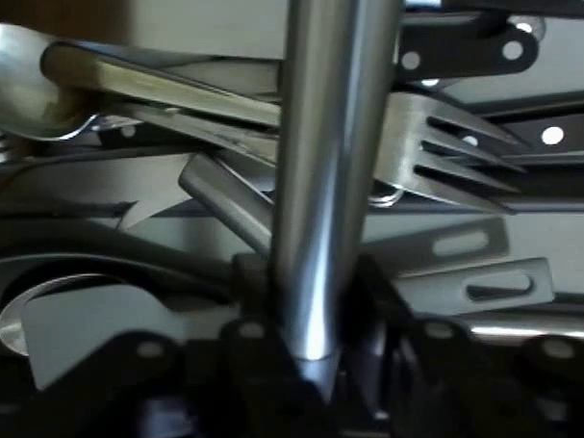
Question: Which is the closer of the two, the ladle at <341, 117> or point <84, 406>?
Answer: Point <84, 406>.

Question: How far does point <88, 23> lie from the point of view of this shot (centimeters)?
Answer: 32.2 cm.

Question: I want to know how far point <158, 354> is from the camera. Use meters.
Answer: 0.115 m.

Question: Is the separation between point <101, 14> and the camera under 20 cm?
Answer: No.

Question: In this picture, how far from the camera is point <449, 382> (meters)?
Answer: 0.109 m.

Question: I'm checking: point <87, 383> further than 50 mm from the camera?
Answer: Yes.

